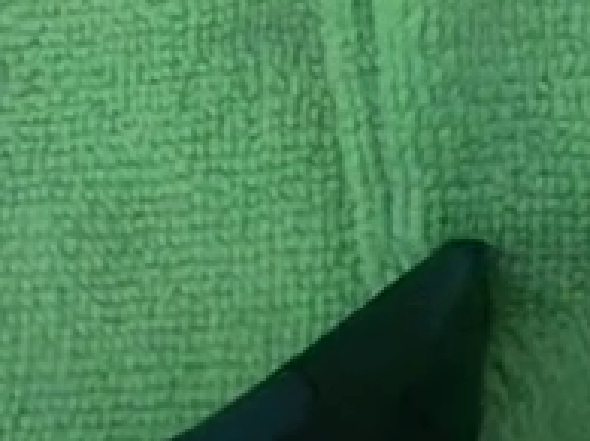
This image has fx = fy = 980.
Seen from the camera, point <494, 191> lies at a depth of 116 mm.
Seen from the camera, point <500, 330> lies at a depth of 114 mm.
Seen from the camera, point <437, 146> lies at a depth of 118 mm.
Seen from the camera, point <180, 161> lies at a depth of 136 mm.
